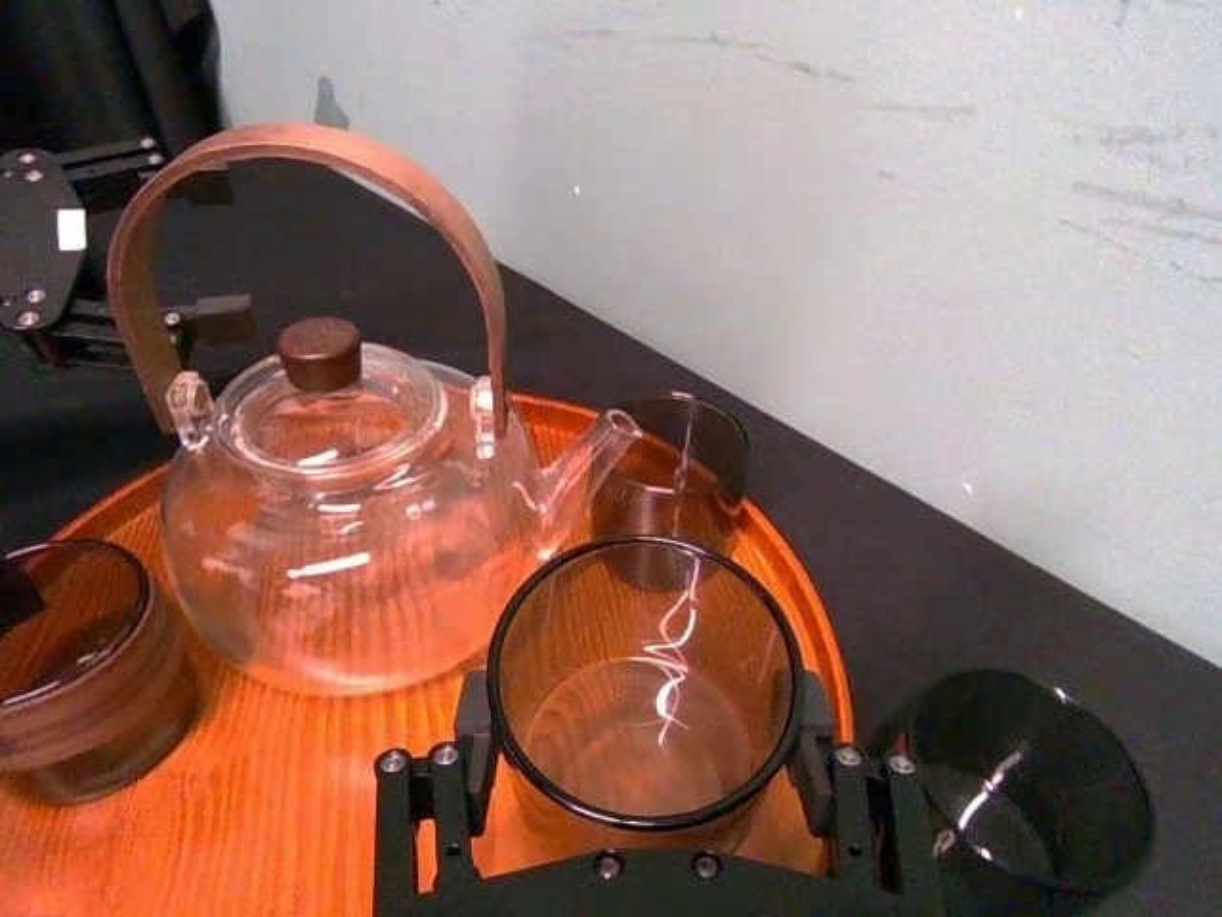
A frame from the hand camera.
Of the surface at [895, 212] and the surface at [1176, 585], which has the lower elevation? The surface at [1176, 585]
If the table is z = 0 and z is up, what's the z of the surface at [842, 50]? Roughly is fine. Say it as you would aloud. Nineteen centimetres
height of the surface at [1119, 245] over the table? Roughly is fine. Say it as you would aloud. Fifteen centimetres
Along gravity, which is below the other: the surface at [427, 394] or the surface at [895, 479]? The surface at [895, 479]
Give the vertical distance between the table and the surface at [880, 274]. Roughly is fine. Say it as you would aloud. Ten centimetres
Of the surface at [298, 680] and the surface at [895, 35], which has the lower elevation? The surface at [298, 680]
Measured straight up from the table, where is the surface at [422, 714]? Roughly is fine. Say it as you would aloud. Zero centimetres
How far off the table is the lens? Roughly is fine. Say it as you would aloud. Twenty-five centimetres
